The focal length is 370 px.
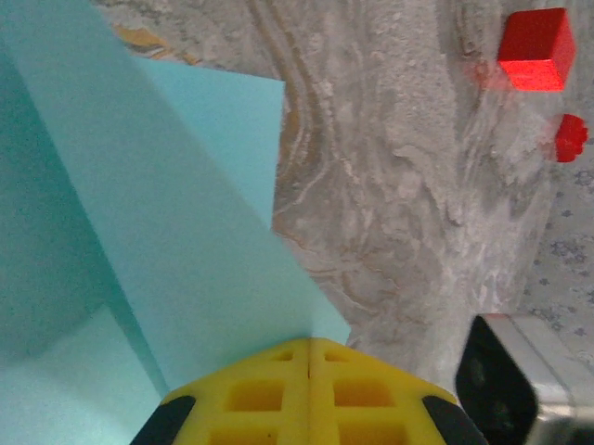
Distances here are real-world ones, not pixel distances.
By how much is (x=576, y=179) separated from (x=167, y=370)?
0.658 meters

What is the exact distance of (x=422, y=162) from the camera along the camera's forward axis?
192 mm

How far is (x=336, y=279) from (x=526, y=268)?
45.5cm

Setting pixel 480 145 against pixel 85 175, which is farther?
pixel 480 145

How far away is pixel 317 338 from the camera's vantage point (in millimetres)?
89

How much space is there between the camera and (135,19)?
78 millimetres

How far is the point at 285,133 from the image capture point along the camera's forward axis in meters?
0.118

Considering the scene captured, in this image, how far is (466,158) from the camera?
23.5 centimetres

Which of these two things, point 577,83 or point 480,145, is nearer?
point 480,145

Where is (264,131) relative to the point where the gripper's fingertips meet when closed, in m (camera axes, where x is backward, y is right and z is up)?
(-0.012, -0.012, 0.061)

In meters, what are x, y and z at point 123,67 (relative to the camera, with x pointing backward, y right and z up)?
(-0.068, -0.034, 0.030)

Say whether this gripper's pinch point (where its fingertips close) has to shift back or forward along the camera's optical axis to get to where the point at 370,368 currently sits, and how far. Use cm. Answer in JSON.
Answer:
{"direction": "back", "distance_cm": 2.0}

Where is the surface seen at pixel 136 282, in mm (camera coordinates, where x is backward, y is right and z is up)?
(-76, -34, -12)

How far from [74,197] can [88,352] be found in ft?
0.119

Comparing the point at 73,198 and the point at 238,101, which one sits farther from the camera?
the point at 238,101

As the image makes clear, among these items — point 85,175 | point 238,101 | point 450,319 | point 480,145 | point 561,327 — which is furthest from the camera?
point 561,327

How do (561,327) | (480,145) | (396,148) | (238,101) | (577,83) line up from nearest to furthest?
(238,101), (396,148), (480,145), (577,83), (561,327)

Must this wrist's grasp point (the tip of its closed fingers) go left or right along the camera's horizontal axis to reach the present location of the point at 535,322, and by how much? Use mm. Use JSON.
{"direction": "right", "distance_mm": 81}

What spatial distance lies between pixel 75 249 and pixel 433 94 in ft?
0.560

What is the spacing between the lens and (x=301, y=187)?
5.11 inches

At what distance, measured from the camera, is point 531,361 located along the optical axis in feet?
0.360

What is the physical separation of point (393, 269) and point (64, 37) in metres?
0.176

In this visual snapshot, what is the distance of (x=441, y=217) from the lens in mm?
230

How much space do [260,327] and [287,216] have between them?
0.182 feet

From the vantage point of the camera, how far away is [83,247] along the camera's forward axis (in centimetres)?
7.5

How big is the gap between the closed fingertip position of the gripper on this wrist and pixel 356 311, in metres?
0.095

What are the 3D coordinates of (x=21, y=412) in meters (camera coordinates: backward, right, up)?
(-0.077, -0.060, -0.040)
